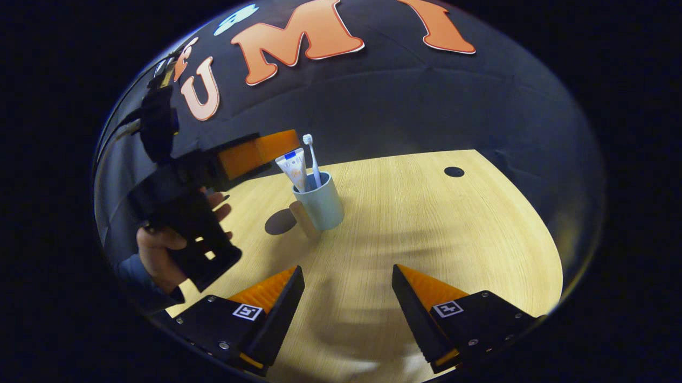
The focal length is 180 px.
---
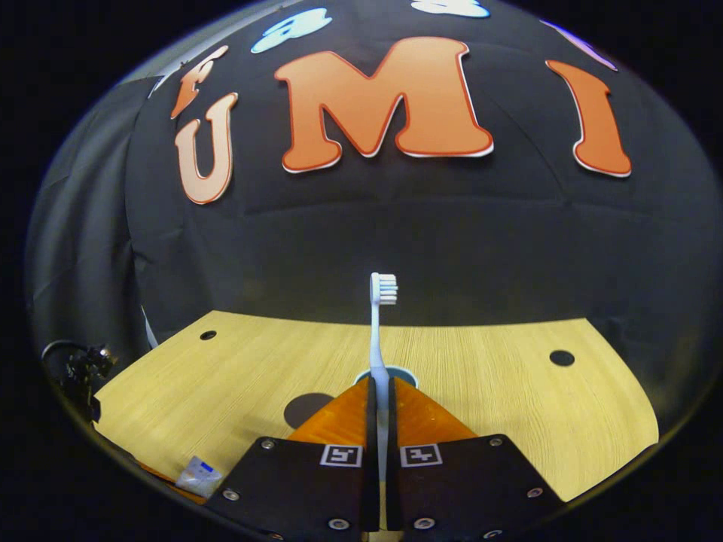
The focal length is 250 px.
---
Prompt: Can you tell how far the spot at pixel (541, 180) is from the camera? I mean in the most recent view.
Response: approximately 276 millimeters

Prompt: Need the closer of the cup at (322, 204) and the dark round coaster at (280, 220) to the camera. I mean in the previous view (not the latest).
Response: the cup

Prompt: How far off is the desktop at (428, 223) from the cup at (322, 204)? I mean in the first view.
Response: approximately 185 millimeters

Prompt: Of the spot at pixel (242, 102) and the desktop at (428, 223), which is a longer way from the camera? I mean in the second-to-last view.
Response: the spot at pixel (242, 102)

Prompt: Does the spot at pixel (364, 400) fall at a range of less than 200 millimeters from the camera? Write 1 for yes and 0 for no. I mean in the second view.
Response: 1

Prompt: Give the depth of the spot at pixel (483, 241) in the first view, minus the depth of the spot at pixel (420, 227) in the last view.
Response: -201 millimeters

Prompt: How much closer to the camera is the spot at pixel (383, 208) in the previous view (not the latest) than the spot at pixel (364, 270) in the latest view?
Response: 138 millimeters

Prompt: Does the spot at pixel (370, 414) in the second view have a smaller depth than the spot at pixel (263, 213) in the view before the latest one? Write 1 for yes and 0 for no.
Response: 1

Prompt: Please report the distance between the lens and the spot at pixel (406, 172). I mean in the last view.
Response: approximately 344 millimeters

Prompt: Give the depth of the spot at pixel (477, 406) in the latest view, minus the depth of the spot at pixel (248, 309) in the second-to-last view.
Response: 189 millimeters

